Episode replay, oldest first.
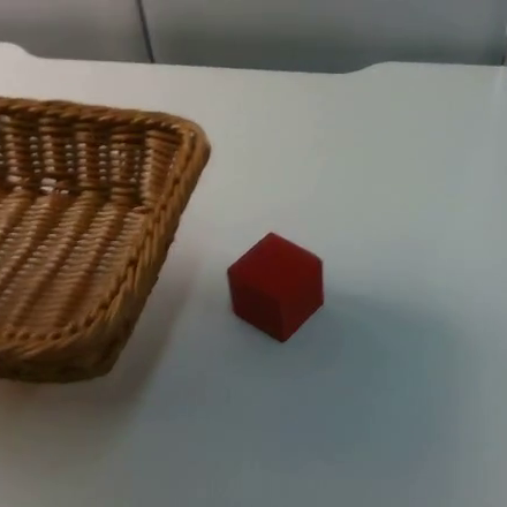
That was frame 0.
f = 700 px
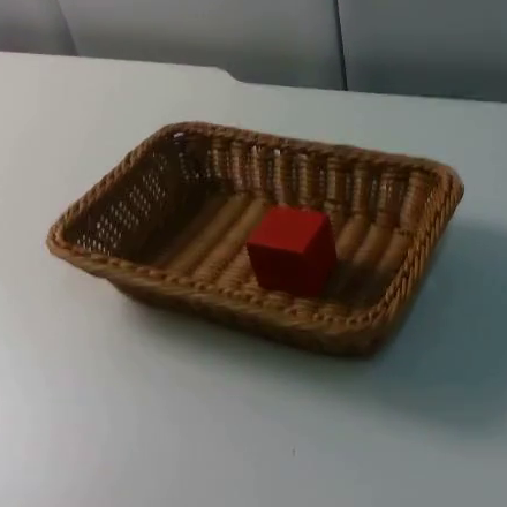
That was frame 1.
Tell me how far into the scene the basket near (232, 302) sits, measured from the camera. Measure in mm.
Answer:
About 489 mm.
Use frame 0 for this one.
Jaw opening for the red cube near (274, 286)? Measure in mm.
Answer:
About 67 mm.
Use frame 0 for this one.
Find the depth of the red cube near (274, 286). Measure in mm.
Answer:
About 487 mm.
